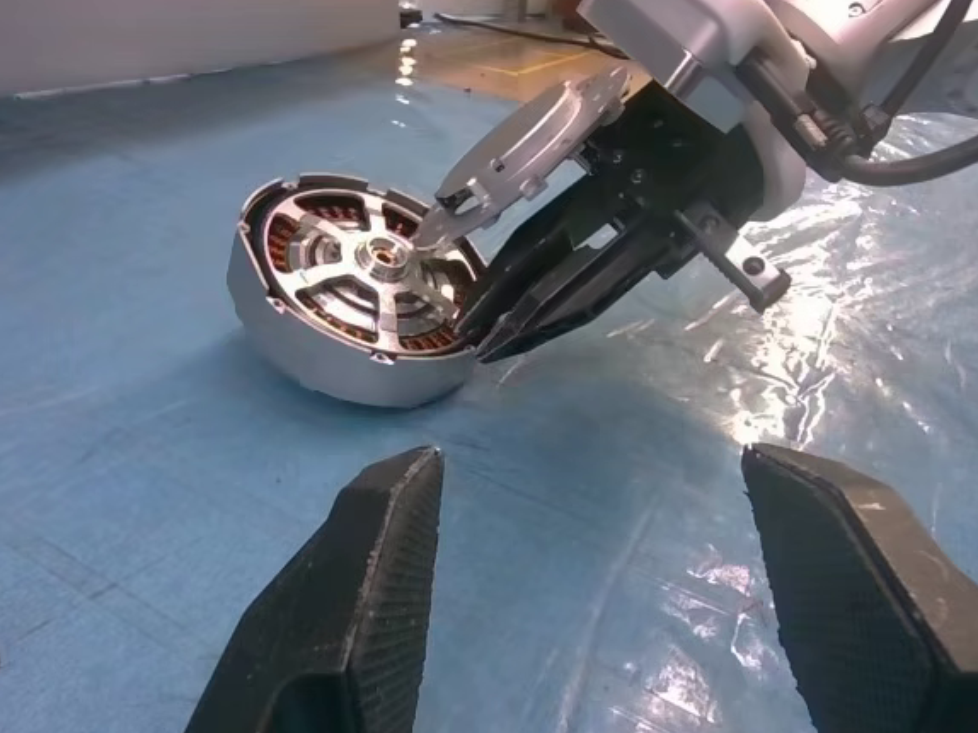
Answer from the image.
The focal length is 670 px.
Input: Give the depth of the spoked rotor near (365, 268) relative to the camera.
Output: 225mm.
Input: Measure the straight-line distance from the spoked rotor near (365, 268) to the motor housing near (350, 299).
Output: 13mm.
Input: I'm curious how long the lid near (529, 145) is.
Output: 77mm.
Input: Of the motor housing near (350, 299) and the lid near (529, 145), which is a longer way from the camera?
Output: The motor housing.
